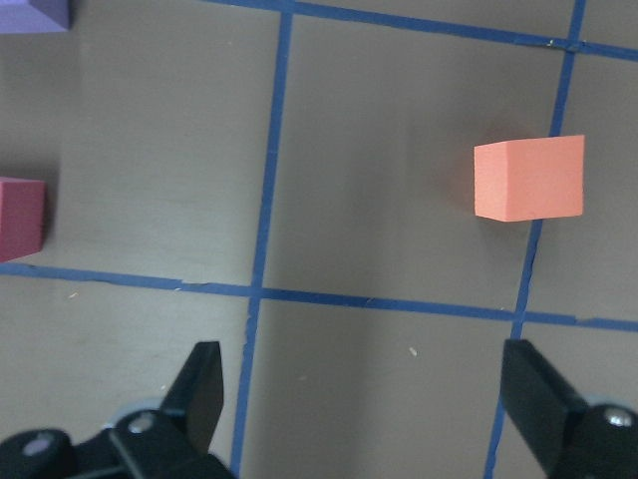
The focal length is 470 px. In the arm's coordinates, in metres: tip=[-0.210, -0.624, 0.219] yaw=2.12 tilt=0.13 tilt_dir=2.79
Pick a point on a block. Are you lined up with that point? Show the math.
Block: at (525, 179)
Going straight down, the gripper lands at: (318, 247)
Error right in the picture: about 0.152 m
Error up in the picture: about 0.056 m
Picture right, in the arm's axes = (cos(yaw), sin(yaw)) = (cos(2.12), sin(2.12)) = (-0.522, 0.853)
Picture up, in the arm's axes = (-sin(yaw), cos(yaw)) = (-0.853, -0.522)
Move = error right * picture right + error up * picture up = 0.152 * (-0.522, 0.853) + 0.056 * (-0.853, -0.522) = (-0.127, 0.100) m
New position = tip + move = (-0.210, -0.624) + (-0.127, 0.100) = (-0.337, -0.524) m
Length of the move = sqrt((-0.127)^2 + 0.100^2) = 0.162 m
Lined up (within 0.02 m)? 0.162 >= 0.02, so no
